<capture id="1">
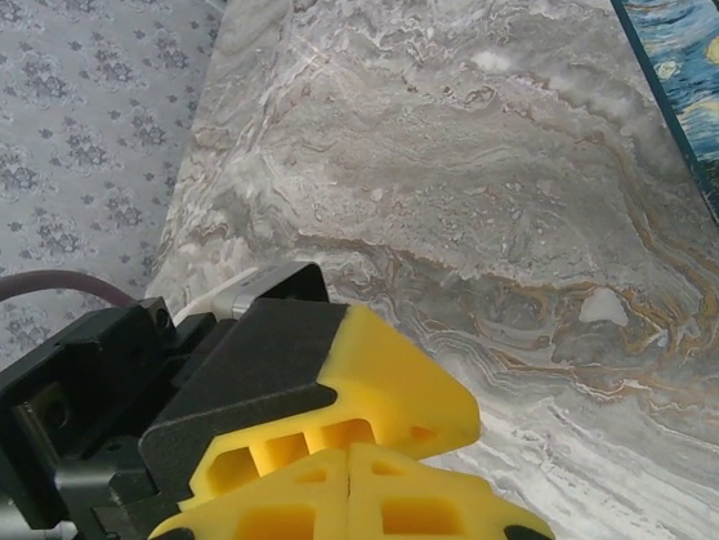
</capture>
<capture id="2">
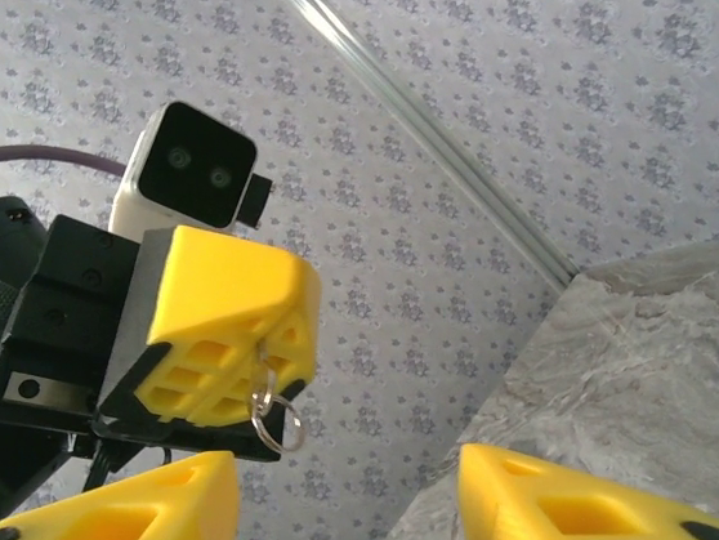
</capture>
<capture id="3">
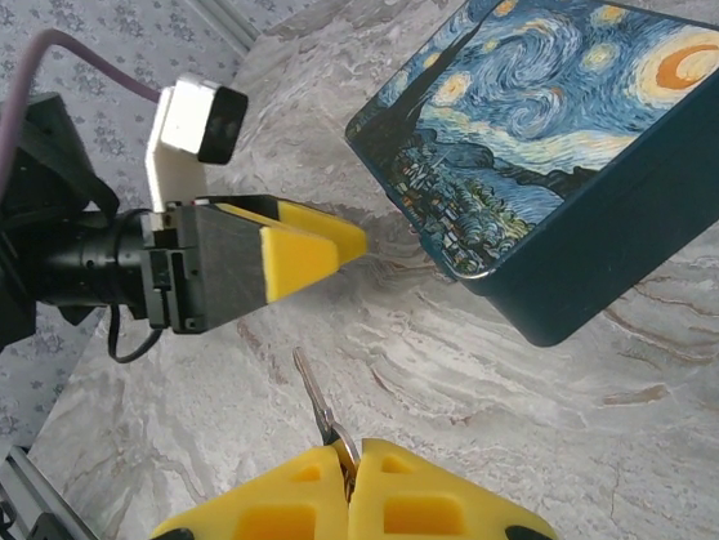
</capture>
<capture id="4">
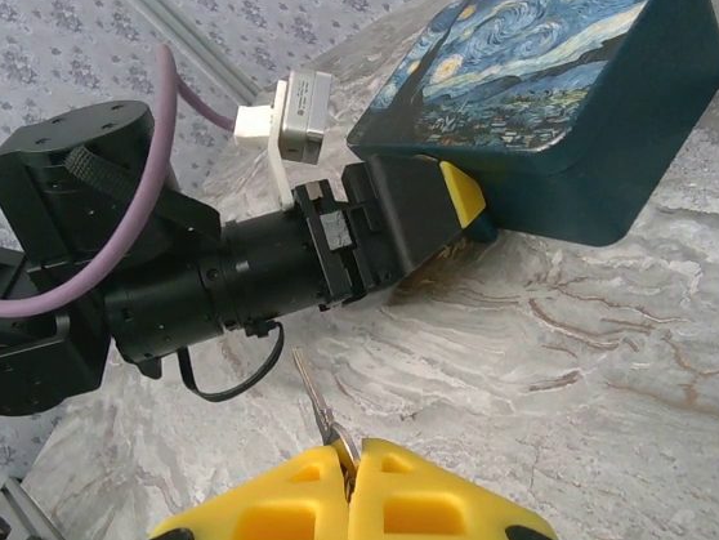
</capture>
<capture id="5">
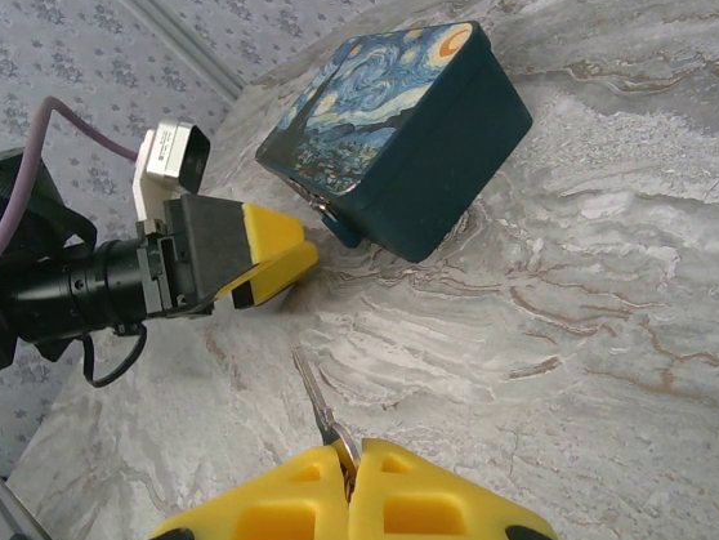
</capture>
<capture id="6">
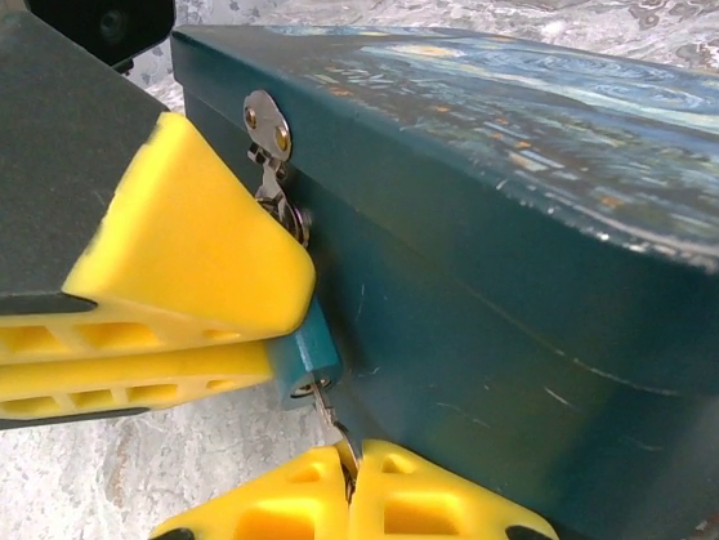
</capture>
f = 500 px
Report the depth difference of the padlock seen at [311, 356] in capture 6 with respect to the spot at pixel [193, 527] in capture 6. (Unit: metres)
0.027 meters.
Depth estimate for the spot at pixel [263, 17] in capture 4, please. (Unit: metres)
0.801 meters.
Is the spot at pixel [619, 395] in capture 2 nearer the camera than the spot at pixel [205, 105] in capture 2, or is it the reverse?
The spot at pixel [619, 395] in capture 2.
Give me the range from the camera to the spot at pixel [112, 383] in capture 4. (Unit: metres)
0.587 meters.
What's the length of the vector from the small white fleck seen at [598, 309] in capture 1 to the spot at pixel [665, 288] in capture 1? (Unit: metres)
0.029 meters.
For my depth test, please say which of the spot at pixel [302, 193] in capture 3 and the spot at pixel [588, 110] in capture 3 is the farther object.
The spot at pixel [302, 193] in capture 3.
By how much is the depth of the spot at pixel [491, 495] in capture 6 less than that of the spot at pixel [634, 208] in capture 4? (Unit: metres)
0.177 meters.
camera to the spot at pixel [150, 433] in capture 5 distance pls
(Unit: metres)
0.428 meters.
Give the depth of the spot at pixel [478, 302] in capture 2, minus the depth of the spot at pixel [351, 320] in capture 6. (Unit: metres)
0.736 meters.
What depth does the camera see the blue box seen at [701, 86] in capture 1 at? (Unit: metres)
0.166 meters.
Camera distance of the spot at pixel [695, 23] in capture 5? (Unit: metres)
0.285 meters.
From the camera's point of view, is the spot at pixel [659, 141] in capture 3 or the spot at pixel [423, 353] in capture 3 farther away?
The spot at pixel [423, 353] in capture 3.
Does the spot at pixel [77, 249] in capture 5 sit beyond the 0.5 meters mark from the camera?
No.
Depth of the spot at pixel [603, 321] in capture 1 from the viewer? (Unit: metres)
0.238 meters.
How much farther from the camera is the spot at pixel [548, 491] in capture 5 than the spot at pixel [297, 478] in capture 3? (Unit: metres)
0.119 meters.
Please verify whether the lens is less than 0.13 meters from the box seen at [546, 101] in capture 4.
No.
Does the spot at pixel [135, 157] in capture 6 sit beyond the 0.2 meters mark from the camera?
No.
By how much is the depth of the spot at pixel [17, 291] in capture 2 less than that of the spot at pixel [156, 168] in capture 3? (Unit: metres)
0.048 meters.
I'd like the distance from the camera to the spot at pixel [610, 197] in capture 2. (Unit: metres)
0.718 meters.
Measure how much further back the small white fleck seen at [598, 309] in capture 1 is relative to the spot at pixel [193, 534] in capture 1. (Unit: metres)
0.180 meters.
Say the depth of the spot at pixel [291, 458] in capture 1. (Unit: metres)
0.103 meters.
